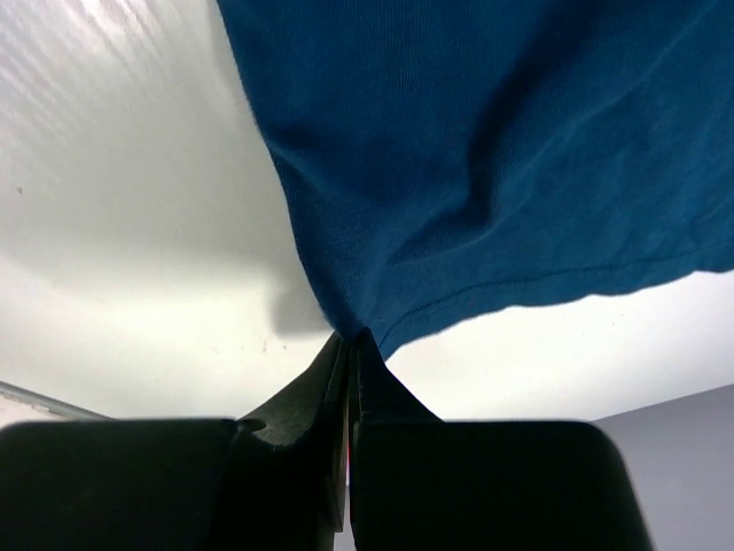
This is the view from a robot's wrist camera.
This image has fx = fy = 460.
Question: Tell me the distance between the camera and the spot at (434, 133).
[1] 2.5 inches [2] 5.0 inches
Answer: 2

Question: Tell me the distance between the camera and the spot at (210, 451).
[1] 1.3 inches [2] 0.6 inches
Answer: 1

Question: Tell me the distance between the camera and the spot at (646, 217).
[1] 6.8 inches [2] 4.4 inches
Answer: 1

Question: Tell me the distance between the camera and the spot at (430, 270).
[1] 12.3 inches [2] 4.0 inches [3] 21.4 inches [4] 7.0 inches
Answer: 4

